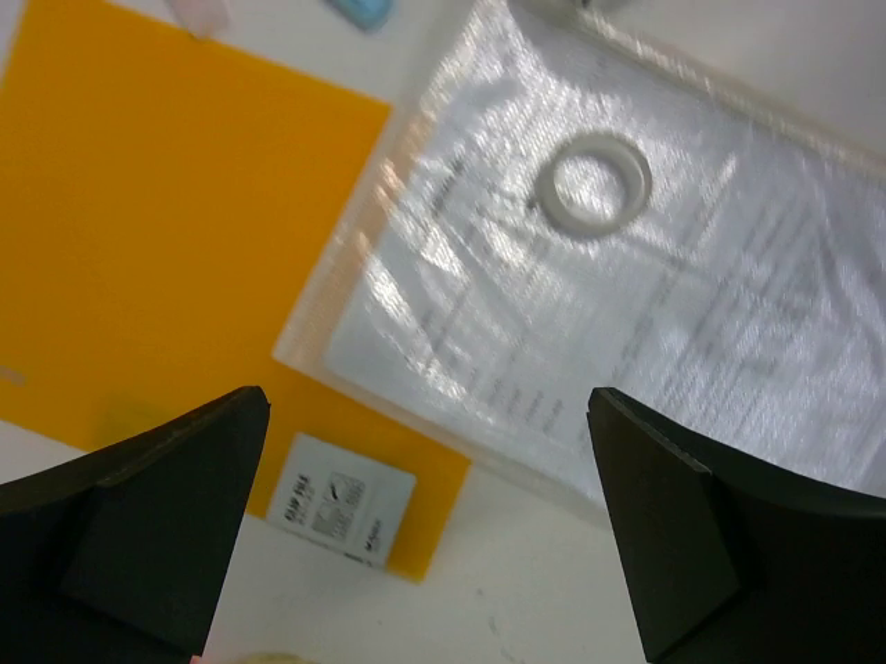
How far ahead of your fingertips is the orange folder, counting only the way the gripper faces?
(a) 54.5 cm
(b) 30.7 cm
(c) 17.2 cm
(d) 96.9 cm
c
How far should the hand move laterally to line up with the orange folder?
(a) 13.8 cm to the left
(b) 13.8 cm to the right
a
